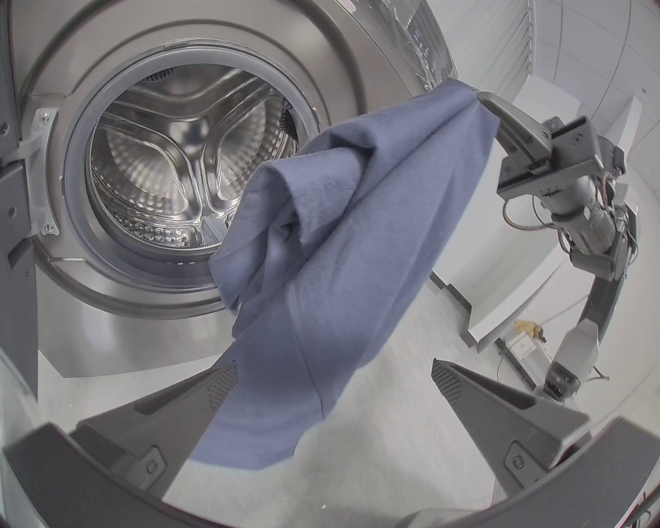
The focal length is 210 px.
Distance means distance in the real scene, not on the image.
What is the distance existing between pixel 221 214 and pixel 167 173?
7.51 inches

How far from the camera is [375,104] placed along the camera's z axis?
238 mm

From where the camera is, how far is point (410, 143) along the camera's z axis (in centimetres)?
10.7

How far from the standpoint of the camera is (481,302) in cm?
197.1

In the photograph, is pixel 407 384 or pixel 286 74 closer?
pixel 286 74

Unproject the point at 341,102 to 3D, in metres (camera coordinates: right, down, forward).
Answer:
(0.015, -0.207, 0.222)

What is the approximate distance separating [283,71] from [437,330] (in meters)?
1.682

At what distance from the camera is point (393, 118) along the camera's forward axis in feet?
0.330

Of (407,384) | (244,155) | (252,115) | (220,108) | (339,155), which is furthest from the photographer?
(407,384)

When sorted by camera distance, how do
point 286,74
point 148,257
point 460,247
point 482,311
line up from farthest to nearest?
point 460,247, point 482,311, point 148,257, point 286,74

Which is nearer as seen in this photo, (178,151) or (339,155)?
(339,155)

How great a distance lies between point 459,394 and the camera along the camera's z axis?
0.073 meters

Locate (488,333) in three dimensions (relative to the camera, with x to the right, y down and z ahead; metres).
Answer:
(1.397, 0.623, 1.510)

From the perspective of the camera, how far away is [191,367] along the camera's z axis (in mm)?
440

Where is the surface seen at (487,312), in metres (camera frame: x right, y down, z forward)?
(1.379, 0.431, 1.522)

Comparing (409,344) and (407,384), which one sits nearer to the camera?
(407,384)

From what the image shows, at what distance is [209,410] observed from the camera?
6.8 cm

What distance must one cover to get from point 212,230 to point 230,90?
32.8 cm

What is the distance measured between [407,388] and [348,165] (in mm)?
1002

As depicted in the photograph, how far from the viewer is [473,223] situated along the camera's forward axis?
2.022 metres

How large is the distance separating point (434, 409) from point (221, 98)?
1.336 metres

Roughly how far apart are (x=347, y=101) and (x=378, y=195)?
20.5 centimetres

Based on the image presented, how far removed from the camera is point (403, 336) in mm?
1122
